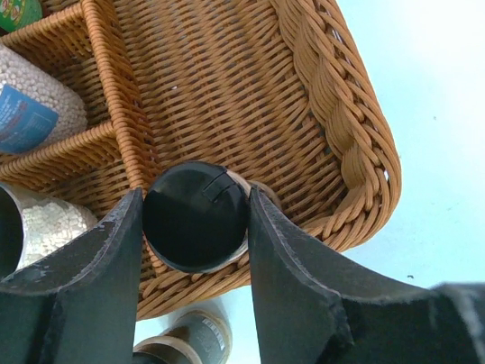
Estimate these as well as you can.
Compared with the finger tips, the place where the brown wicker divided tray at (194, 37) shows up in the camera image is higher.
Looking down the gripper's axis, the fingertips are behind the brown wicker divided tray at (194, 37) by 0.158 m.
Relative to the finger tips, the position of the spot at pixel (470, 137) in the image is higher.
